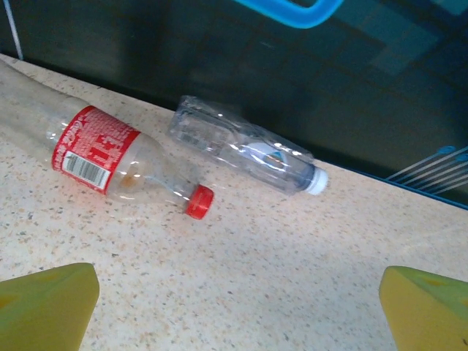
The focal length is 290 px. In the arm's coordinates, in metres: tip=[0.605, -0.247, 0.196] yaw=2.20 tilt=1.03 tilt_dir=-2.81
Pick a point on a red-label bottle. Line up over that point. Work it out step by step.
Red-label bottle: at (110, 161)
Spot straight below the gripper: (144, 306)
Offset right in the image: about -0.050 m
Offset up in the image: about 0.094 m
Image right, in the arm's axes = (cos(yaw), sin(yaw)) = (cos(2.20), sin(2.20)) = (-0.589, 0.808)
Image up, in the arm's axes = (-sin(yaw), cos(yaw)) = (-0.808, -0.589)
Move = offset right * image right + offset up * image up = -0.050 * (-0.589, 0.808) + 0.094 * (-0.808, -0.589) = (-0.047, -0.096) m
Target = tip + move = (0.605, -0.247) + (-0.047, -0.096) = (0.558, -0.343) m
Distance to move = sqrt((-0.047)^2 + (-0.096)^2) = 0.107 m
Lined up already (within 0.02 m)? 0.107 >= 0.02, so no
